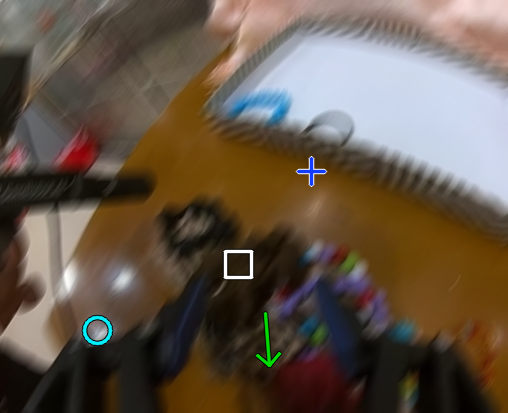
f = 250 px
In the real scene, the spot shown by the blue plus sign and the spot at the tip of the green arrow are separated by 0.154 metres, point to point.
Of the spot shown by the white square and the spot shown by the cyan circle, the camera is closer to the spot shown by the white square.
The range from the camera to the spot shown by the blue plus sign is 0.205 metres.
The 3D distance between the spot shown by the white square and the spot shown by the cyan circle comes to 0.184 metres.
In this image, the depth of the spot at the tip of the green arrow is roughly 0.129 metres.
